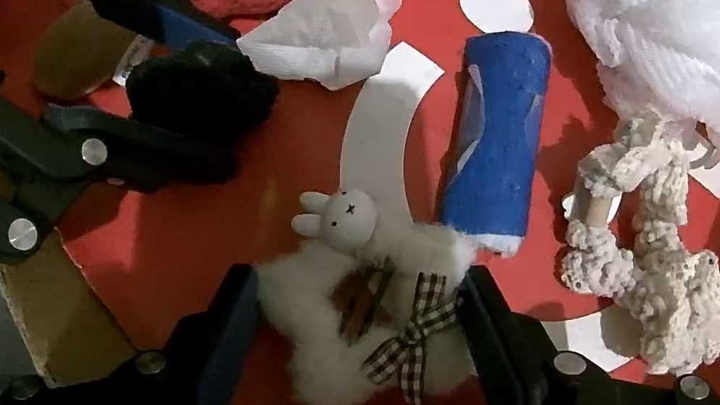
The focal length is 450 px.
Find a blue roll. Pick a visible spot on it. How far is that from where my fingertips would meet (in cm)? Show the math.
Where the fingertips would meet: at (359, 284), depth ~ 12.9 cm
Blue roll: at (486, 200), depth ~ 12.1 cm
Ahead = object depth - fingertip depth = 12.1 - 12.9 = -0.8 cm
Right of the fingertips ~ 3.5 cm
Down from the fingertips ~ -2.6 cm
Total distance = sqrt(ahead**2 + right**2 + down**2) = sqrt((-0.8)**2 + 3.5**2 + (-2.6)**2) = 4.4 cm
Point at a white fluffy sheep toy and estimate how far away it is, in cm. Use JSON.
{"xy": [345, 226], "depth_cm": 11.3}
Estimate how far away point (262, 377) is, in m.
0.114
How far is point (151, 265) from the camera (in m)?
0.127
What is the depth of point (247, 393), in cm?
11.2
